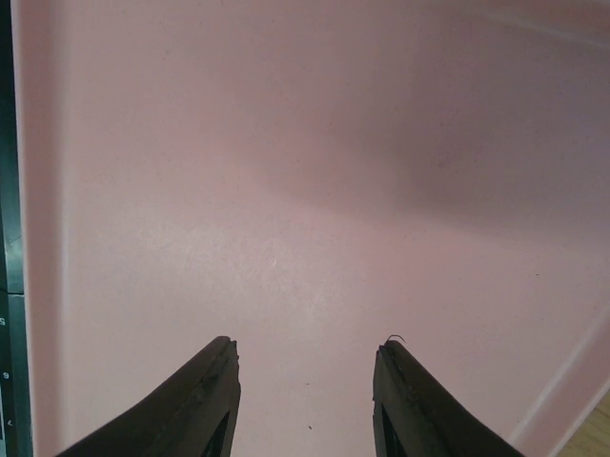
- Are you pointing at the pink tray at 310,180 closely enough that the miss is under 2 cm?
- no
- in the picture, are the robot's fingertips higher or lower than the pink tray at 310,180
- lower
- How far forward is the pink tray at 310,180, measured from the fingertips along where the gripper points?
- 5.3 cm
